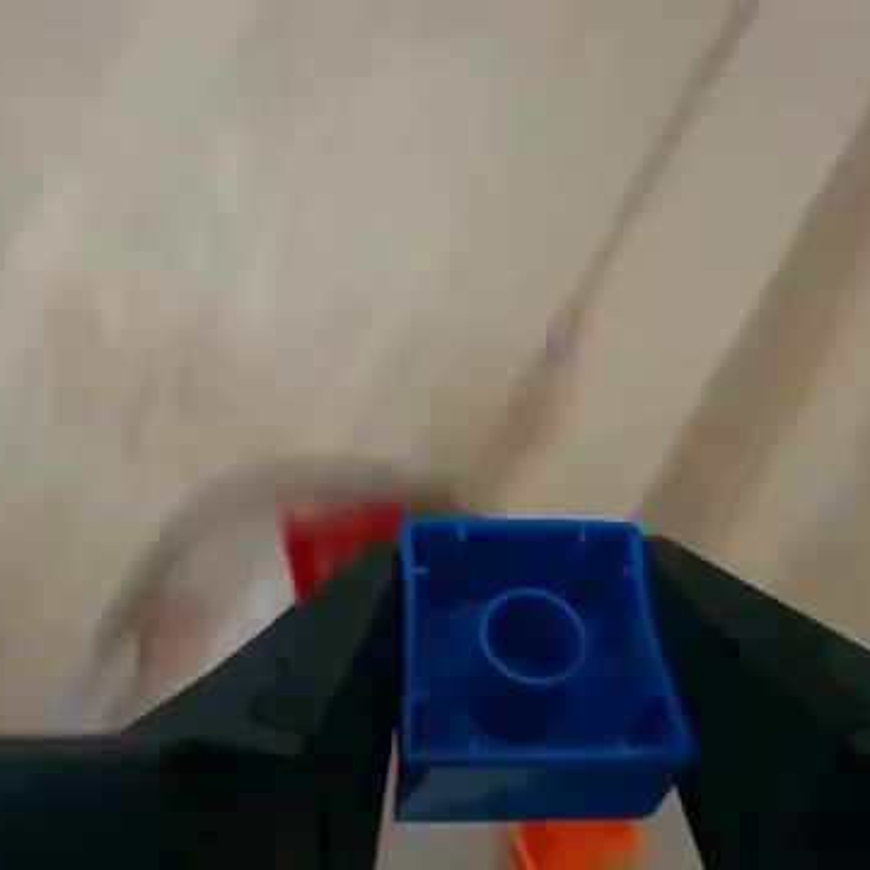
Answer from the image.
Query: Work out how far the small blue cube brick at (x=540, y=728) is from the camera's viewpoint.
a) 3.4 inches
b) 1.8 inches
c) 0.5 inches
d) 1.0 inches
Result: a
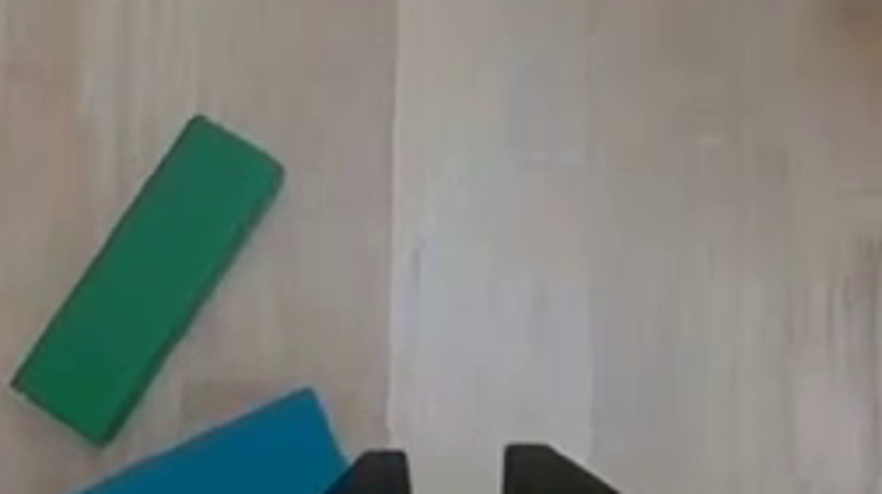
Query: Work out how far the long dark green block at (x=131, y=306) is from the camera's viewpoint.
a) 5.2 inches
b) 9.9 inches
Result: b
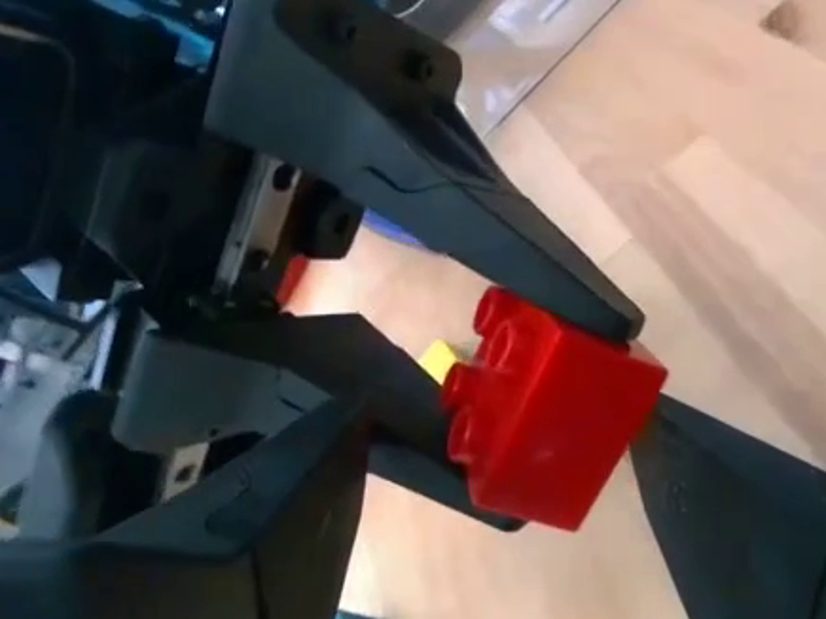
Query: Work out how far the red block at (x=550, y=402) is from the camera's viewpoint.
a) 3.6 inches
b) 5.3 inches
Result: a
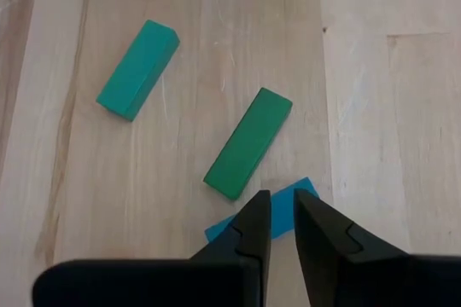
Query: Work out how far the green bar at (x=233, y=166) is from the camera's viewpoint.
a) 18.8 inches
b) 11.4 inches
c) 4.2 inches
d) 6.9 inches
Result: d
